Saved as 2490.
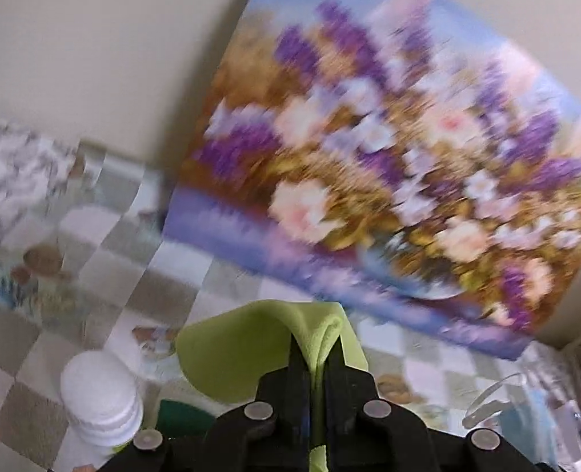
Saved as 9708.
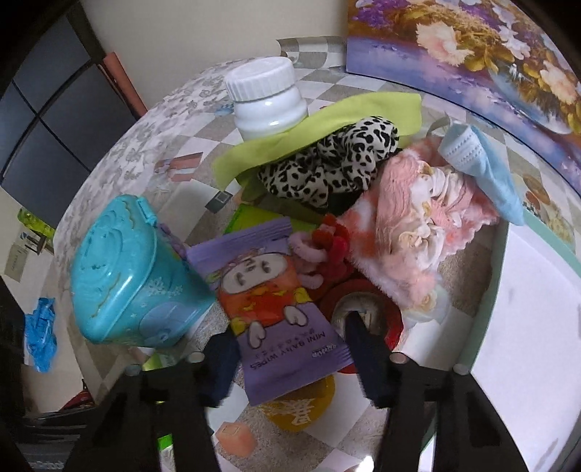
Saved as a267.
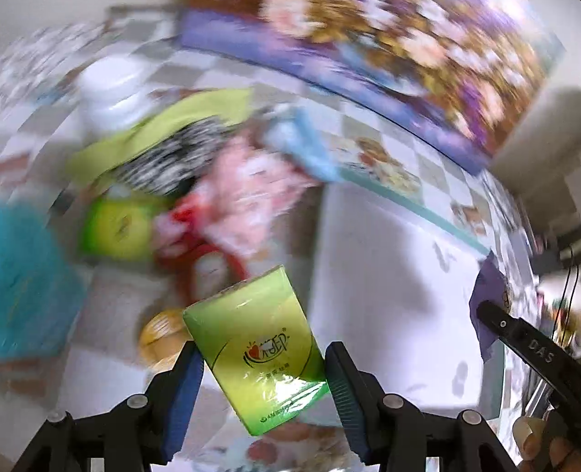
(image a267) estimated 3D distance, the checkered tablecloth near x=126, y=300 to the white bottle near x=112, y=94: 15.6 centimetres.
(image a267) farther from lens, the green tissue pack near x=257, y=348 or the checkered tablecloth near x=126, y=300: The checkered tablecloth.
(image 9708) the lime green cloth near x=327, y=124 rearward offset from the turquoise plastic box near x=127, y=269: 3.5 centimetres.
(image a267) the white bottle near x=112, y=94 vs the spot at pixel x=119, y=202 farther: The spot at pixel x=119, y=202.
